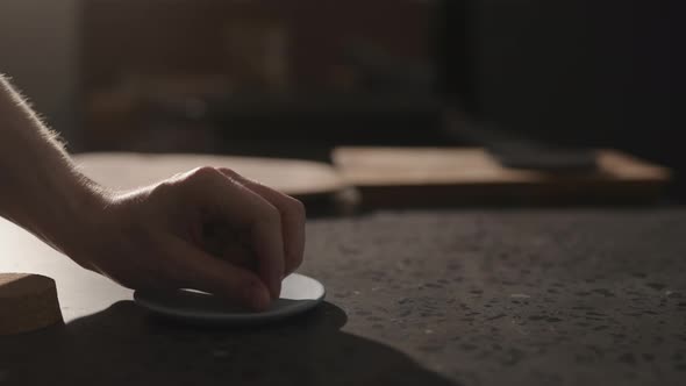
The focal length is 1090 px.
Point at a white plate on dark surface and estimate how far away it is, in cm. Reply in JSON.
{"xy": [227, 313], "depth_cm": 63.7}
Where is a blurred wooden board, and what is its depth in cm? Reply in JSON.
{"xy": [488, 178], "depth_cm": 115.9}
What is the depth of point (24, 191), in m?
0.660
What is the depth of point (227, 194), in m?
0.644
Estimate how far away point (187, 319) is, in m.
0.628
